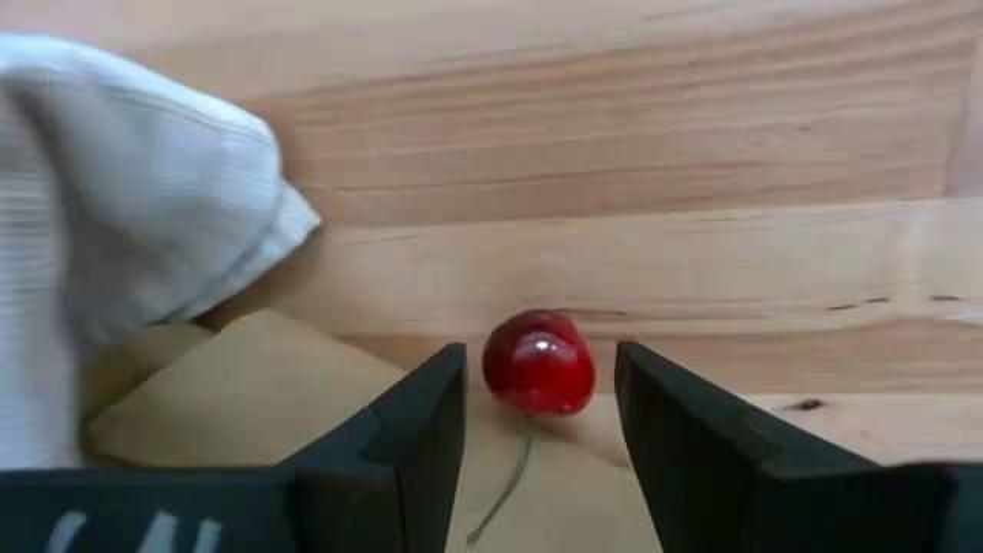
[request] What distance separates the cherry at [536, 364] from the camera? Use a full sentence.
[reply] The cherry at [536, 364] lies at roughly 0.104 m from the camera.
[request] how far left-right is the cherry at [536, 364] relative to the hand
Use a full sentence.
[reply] Centering the tool tip on the cherry at [536, 364] calls for a sideways translation of 0.003 m left.
